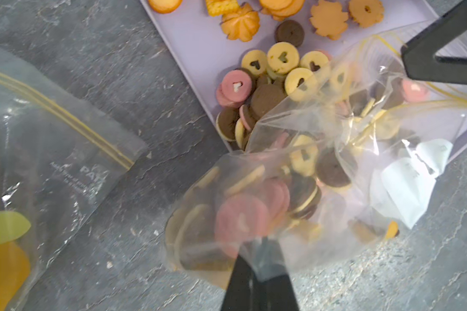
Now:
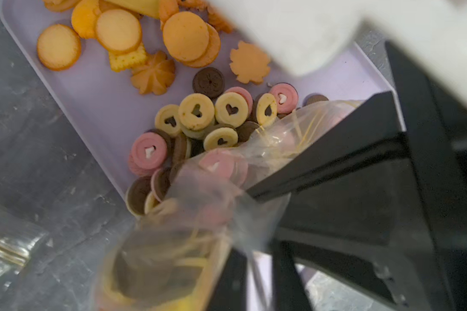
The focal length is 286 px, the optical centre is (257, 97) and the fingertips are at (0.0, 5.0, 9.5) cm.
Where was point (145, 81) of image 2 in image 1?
[234, 28]
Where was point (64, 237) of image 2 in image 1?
[160, 152]
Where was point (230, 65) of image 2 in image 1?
[311, 19]
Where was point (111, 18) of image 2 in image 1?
out of view
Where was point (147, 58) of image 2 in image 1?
[238, 7]
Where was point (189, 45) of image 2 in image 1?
out of view
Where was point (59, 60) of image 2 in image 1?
[166, 4]
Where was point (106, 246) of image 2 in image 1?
[194, 164]
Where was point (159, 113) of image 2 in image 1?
[245, 56]
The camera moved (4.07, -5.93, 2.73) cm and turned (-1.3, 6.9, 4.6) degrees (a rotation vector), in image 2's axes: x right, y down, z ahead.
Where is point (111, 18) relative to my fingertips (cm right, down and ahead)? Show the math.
Same point in image 1: out of view, so can't triangulate
Estimated depth ≈ 26.6 cm
Right of the camera ≈ -13.6 cm
Down from the camera ≈ -6.8 cm
From the fingertips = (right, down, depth) − fingertips = (-13.6, -6.8, 26.6) − (0.0, 5.0, 9.5) = (-13.6, -11.8, 17.1) cm
Between the fingers? no
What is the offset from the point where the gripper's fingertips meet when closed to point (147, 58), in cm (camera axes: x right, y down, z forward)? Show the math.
Same point in image 1: (238, 7)
Lens distortion: small, but non-square pixels can throw off triangulation
Estimated depth ≈ 27.1 cm
Right of the camera ≈ -10.4 cm
Down from the camera ≈ -3.5 cm
From the fingertips = (right, down, depth) − fingertips = (-10.4, -3.5, 27.1) − (0.0, 5.0, 9.5) = (-10.4, -8.5, 17.6) cm
Between the fingers? no
